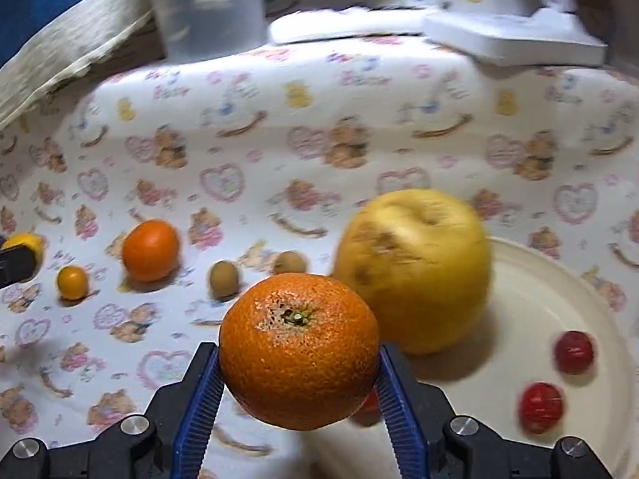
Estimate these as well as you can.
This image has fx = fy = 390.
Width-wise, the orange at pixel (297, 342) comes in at two inches.
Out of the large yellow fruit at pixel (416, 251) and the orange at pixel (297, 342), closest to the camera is the orange.
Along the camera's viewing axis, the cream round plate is eight inches out.
